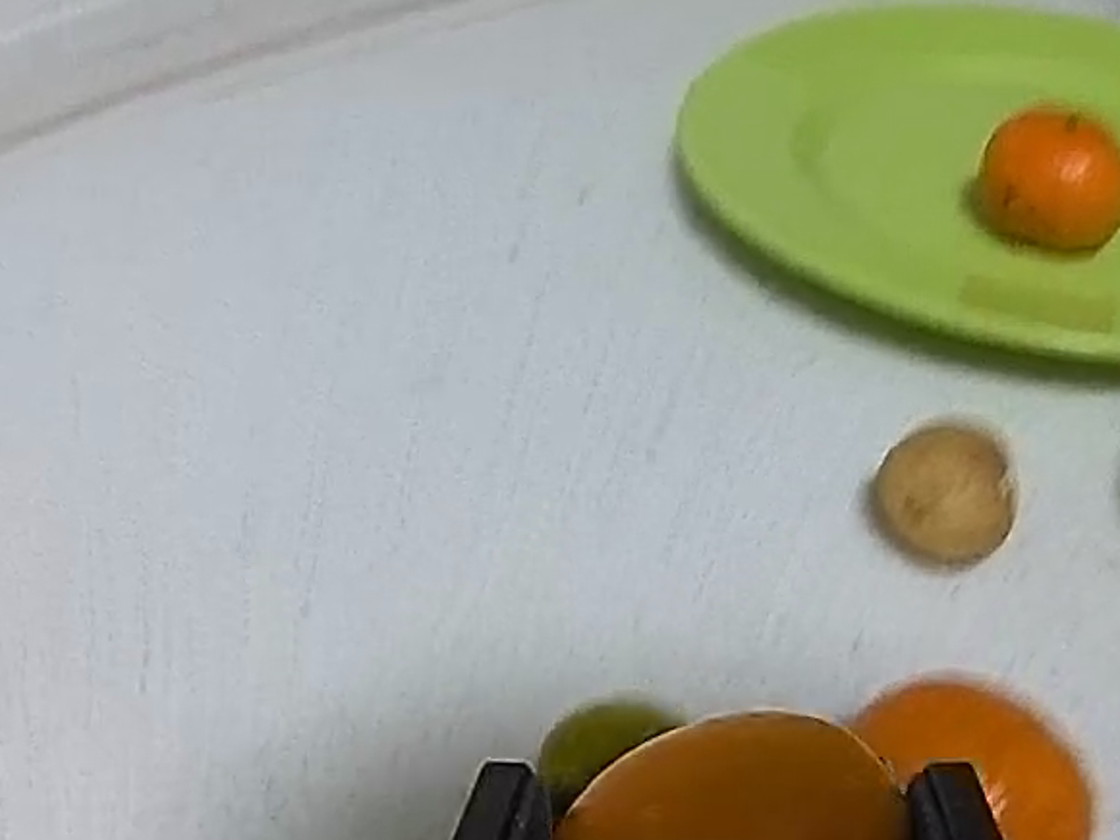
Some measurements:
- does moving the large bumpy orange at x=914, y=728 to the green plate at x=829, y=143 mean bringing it closer to the camera or farther from the camera?
- farther
- The large bumpy orange at x=914, y=728 doesn't move. Which direction in the frame, up or down, does the small brown fruit at x=947, y=493 have to travel to reach it?
- down
- Is the width of the small brown fruit at x=947, y=493 greater than 60 mm? Reply YES or NO.
- NO
- Would you say the green plate at x=829, y=143 is closer to the viewer than the small brown fruit at x=947, y=493, or farther from the viewer?
- farther
